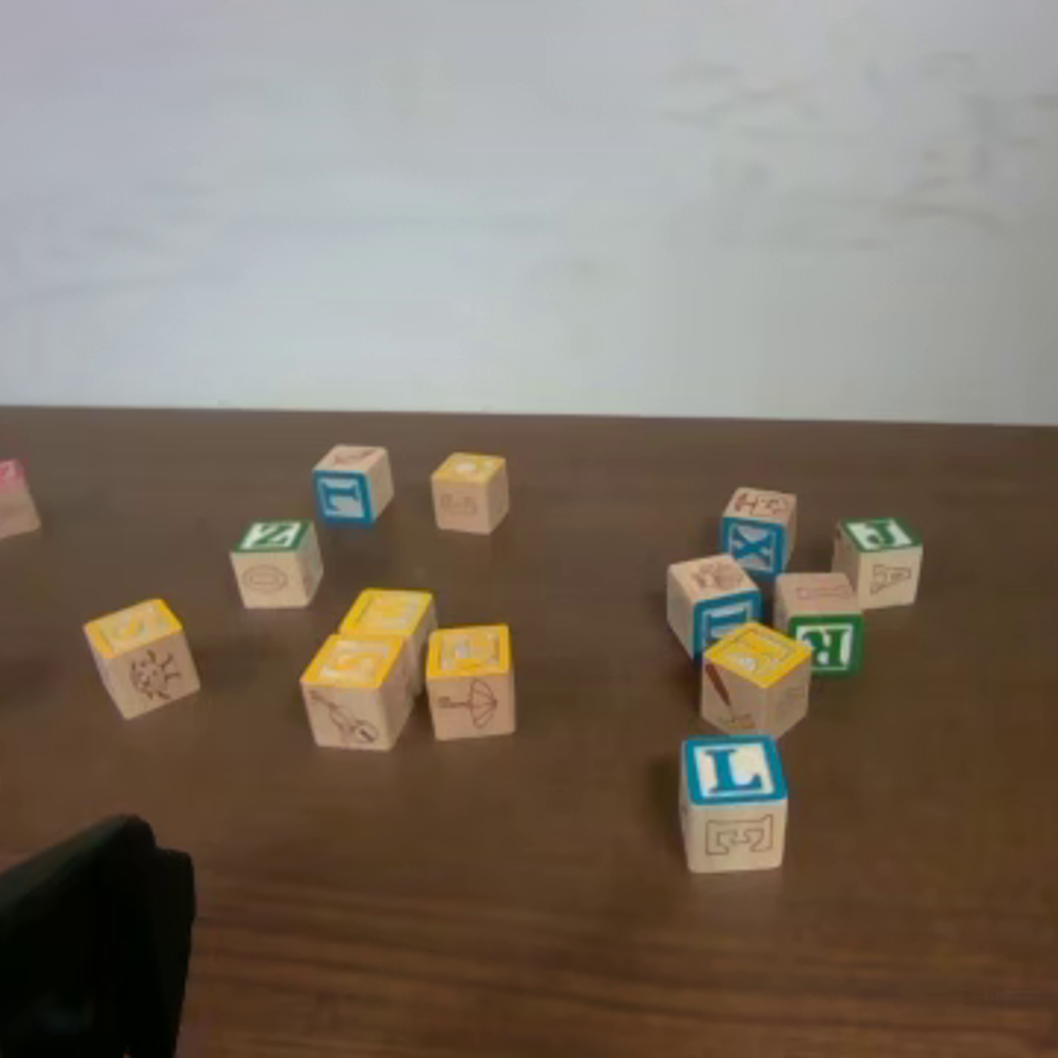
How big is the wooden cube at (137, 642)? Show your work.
True size ≈ 4.2 cm
Opposite edges: (125, 608), (160, 705)
Size in pixels = √((160 − 125)² + (705 − 608)²) = 103 px
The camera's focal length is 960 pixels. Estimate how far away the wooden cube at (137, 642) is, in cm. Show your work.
Distance from the camera = focal length × true size ÷ size in pixels = 960 × 4.2 ÷ 103 = 39.1 cm
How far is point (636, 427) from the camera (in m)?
0.620
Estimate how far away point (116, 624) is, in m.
0.381
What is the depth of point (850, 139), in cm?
55.2
